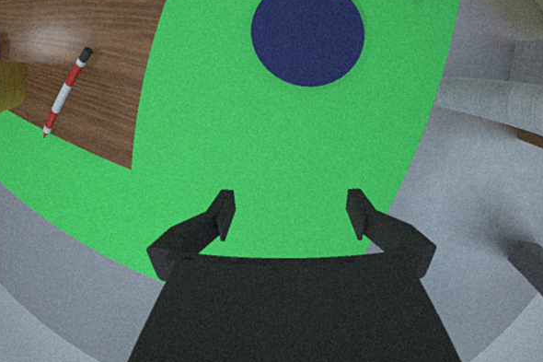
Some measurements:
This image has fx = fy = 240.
**How distant is the coaster at 307,32 from the gripper fingertips?
A. 8.2 centimeters B. 12.8 centimeters**
B.

**In the direction the gripper is pointing, how far off is the pen?
A. 6.8 centimeters B. 10.6 centimeters C. 4.3 centimeters**
A.

**how far is the pen off the gripper centerline, left or right?
A. left: 23.3 centimeters B. right: 23.3 centimeters**
A.

**Relative to the claw's center line in the wrist camera, how far up or down is the pen?
A. down: 7.5 centimeters B. up: 7.5 centimeters**
B.

**how far forward along the tool axis is the spot at pixel 358,2 relative to the finger tips
A. 1.2 centimeters B. 4.3 centimeters C. 2.3 centimeters D. 8.3 centimeters**
D.

**Does reaching the spot at pixel 358,2 mean moving the hand left or right?
A. left B. right**
B.

**Does the spot at pixel 57,213 appear on the left or right relative to the tool tip?
A. right B. left**
B.

